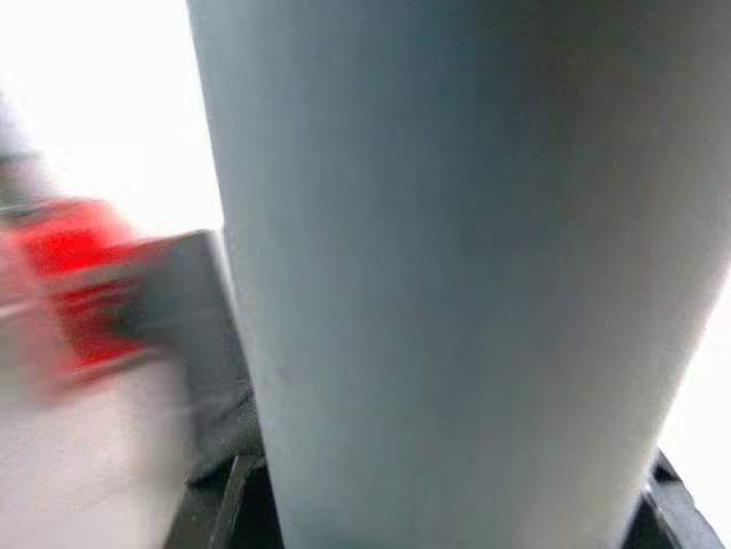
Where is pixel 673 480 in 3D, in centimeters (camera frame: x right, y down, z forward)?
(4.5, 3.1, 6.7)

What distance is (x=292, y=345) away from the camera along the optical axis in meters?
0.053

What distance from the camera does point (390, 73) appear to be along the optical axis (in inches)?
1.59

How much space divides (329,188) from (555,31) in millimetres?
24

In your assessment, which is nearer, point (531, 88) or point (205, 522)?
point (531, 88)

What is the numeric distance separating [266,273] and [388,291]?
1.5cm

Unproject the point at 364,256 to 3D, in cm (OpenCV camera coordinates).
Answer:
(0.0, -0.1, 4.5)

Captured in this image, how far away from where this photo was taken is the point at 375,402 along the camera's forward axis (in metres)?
0.051

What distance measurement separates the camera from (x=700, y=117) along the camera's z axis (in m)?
0.043

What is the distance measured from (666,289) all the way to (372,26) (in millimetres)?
39

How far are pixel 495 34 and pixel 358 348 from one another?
0.032 m

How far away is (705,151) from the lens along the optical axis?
44 millimetres

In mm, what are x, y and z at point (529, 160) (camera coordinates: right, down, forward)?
(15, -9, 41)

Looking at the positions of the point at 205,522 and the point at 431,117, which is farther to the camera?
the point at 205,522

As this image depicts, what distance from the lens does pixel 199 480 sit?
64mm

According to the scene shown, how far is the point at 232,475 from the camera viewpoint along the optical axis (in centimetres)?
6.5

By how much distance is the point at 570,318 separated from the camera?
0.045m

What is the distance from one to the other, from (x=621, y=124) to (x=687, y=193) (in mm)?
11

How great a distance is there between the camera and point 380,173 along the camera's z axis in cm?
4.2
